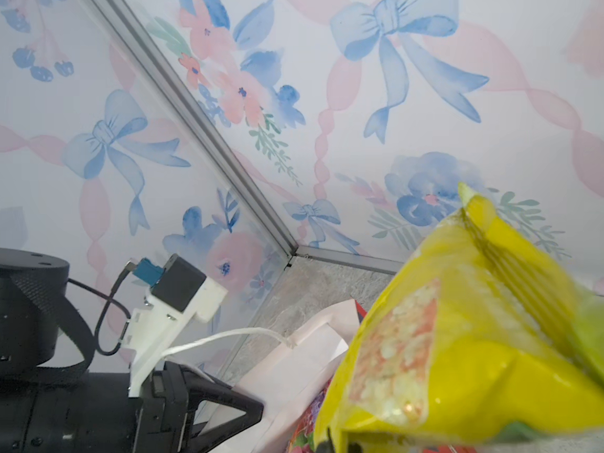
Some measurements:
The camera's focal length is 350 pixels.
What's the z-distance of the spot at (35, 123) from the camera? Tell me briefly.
The estimated depth of the spot at (35, 123) from the camera is 53.3 cm.
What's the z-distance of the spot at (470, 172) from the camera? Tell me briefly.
The estimated depth of the spot at (470, 172) from the camera is 43.4 cm.
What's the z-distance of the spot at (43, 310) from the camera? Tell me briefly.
The estimated depth of the spot at (43, 310) from the camera is 22.1 cm.
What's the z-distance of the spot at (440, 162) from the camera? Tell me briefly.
The estimated depth of the spot at (440, 162) from the camera is 45.1 cm.
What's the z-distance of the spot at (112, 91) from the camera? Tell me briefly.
The estimated depth of the spot at (112, 91) from the camera is 59.9 cm.
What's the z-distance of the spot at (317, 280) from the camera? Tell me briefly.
The estimated depth of the spot at (317, 280) from the camera is 71.8 cm.
